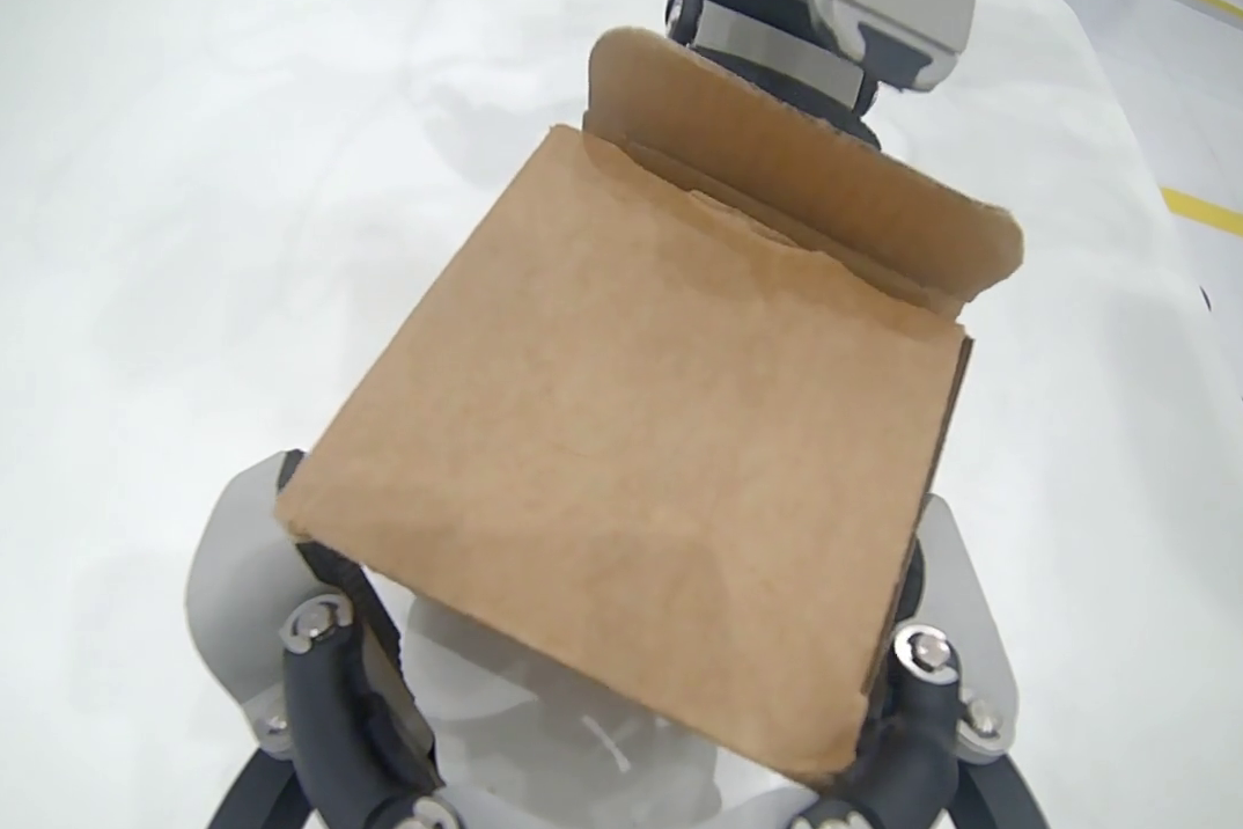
will need to grip the carton at (640, 433), how wide is it
[A] 83 millimetres
[B] 20 millimetres
[C] 41 millimetres
Answer: [A] 83 millimetres
